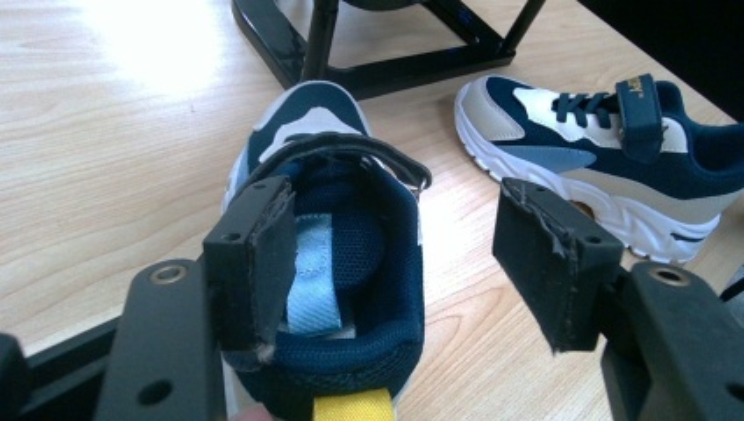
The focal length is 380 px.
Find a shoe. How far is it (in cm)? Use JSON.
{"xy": [616, 149], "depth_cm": 26.6}
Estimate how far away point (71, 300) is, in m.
0.175
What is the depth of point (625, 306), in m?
0.068
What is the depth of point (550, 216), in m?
0.085
